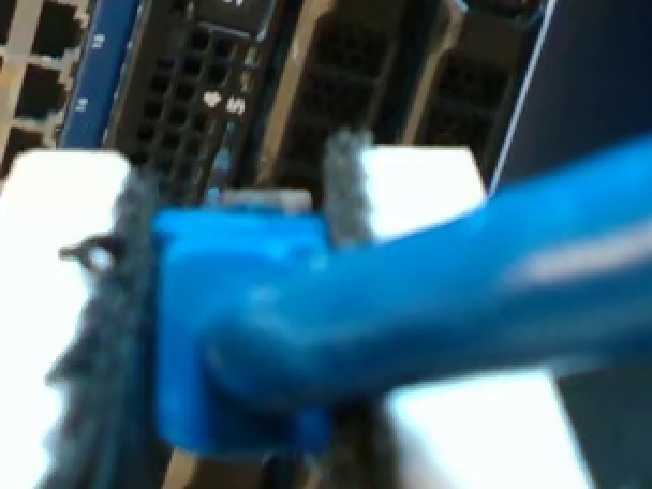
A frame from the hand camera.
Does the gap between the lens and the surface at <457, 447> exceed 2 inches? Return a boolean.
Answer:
True
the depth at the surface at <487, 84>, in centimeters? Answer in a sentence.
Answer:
The z-distance from the camera to the surface at <487, 84> is 28.6 centimeters.
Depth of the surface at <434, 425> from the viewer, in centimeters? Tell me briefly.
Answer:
The depth of the surface at <434, 425> is 7.3 centimeters.
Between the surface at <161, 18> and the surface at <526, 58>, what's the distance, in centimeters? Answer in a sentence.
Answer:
The distance of the surface at <161, 18> from the surface at <526, 58> is about 8.0 centimeters.
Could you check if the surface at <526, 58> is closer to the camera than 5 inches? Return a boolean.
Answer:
False
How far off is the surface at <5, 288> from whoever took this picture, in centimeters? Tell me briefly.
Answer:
The depth of the surface at <5, 288> is 8.3 centimeters.
